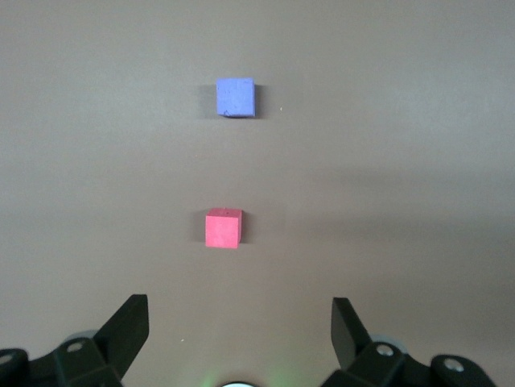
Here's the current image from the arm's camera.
How far past the fingertips, in the pointing direction, is the red-pink cube at (223, 227)? (in millimeters)
Measured along the approach axis, the fingertips are short of the red-pink cube at (223, 227) by 404 mm.
Would you say the end effector should go up or down, in its camera view, to point directly at the purple-blue cube at (234, 97)?
To face the purple-blue cube at (234, 97) head-on, the arm should shift in its camera frame up.
Test item: indicate whether the red-pink cube at (223, 227) is located left or right of the gripper.
For alignment with the red-pink cube at (223, 227), the direction of travel is left.
I need the approach-axis distance from the fingertips to the purple-blue cube at (234, 97). (in millimeters)
The approach depth from the fingertips to the purple-blue cube at (234, 97) is about 376 mm.
Find the left/right offset of the purple-blue cube at (234, 97) relative to the tips of the gripper. (in millimeters)
The side-to-side move that centers the gripper on the purple-blue cube at (234, 97) is 33 mm left.
